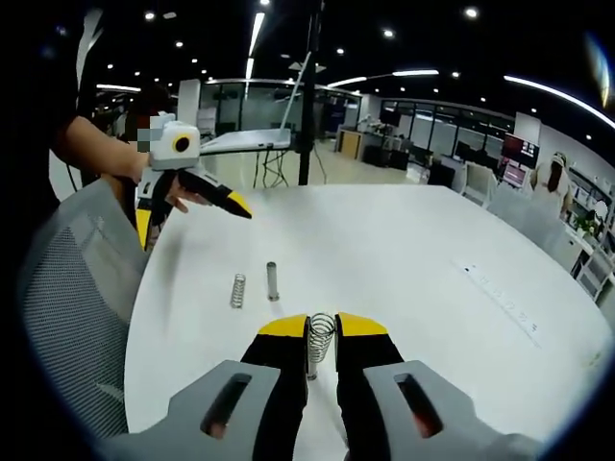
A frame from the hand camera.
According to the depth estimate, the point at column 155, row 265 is 266 mm from the camera.
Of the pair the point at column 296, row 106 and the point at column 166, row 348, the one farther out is the point at column 296, row 106.
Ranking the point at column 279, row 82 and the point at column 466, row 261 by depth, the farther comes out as the point at column 279, row 82.
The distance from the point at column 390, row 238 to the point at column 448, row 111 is 5766 mm.
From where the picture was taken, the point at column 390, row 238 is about 423 mm away.
